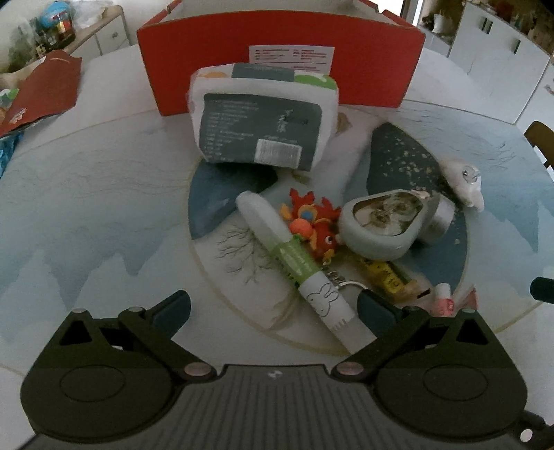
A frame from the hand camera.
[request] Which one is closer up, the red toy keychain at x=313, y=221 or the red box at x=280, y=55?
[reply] red toy keychain
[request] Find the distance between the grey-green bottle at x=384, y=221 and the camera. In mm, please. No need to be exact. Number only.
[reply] 154
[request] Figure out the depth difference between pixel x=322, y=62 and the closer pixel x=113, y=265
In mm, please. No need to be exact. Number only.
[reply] 44
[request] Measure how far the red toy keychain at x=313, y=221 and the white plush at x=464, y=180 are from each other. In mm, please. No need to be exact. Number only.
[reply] 152
